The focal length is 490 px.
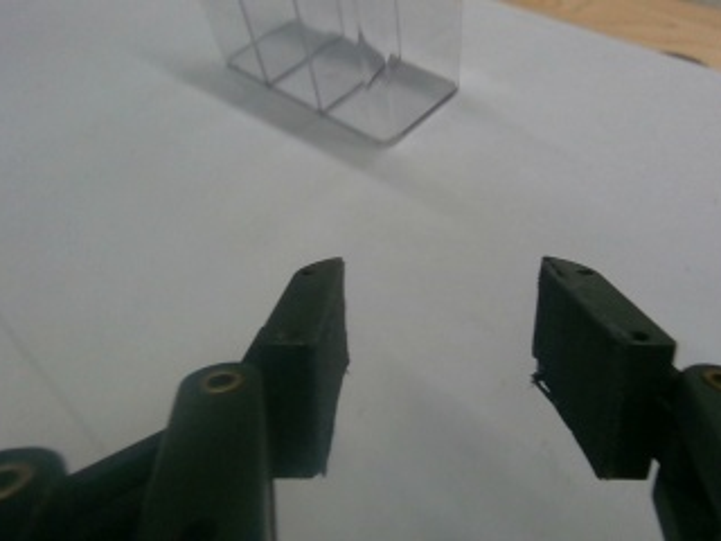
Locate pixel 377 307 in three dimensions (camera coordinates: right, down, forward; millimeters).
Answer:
(6, 13, 176)

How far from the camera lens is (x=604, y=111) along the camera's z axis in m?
0.221

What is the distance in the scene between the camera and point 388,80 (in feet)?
0.650

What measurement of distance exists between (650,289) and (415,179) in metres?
0.101

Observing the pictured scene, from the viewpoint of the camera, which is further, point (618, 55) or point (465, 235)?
point (618, 55)

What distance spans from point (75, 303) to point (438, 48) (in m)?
0.181

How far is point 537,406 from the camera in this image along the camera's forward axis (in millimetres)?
147

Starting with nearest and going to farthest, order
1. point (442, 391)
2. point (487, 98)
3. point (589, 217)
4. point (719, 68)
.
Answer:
point (442, 391) → point (589, 217) → point (487, 98) → point (719, 68)

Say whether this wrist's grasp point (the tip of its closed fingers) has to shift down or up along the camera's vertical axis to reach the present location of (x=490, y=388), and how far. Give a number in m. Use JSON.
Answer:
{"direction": "down", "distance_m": 0.031}

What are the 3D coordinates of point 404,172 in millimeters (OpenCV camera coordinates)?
(20, -43, 214)

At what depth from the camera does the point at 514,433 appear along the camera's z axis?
0.472 feet

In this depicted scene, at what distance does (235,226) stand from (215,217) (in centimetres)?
1.1

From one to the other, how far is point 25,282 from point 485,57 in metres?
0.238

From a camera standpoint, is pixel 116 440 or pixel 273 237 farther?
pixel 273 237

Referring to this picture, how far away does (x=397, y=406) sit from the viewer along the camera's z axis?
154mm

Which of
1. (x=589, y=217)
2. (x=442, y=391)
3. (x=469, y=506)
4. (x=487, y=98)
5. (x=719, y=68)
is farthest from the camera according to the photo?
(x=719, y=68)

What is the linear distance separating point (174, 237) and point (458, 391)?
13.2 cm

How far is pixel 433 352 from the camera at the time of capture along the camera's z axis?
0.534ft

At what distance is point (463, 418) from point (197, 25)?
29.2cm

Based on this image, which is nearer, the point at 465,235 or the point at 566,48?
the point at 465,235

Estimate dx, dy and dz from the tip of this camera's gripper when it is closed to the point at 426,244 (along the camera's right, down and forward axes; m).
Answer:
(0.009, -0.016, 0.078)

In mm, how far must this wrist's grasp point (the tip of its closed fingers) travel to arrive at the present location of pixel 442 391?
55

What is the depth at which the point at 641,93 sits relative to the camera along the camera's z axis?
225mm

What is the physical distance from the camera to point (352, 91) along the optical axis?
0.213 m

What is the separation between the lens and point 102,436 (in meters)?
0.162

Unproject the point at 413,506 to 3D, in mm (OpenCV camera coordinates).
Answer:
(15, 66, 137)

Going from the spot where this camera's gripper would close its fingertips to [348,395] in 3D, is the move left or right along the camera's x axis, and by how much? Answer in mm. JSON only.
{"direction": "left", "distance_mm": 21}
